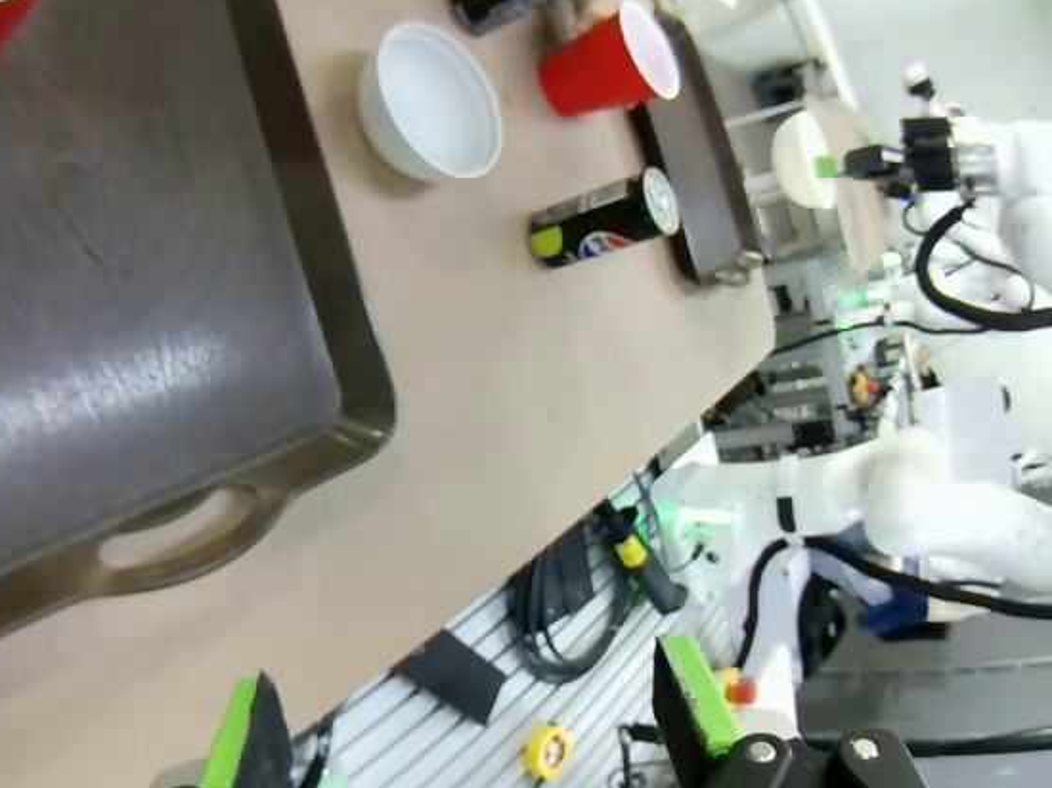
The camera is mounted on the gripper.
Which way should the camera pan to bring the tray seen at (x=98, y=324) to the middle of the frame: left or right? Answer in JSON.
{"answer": "left"}
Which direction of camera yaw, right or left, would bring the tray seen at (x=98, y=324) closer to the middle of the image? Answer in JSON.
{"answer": "left"}
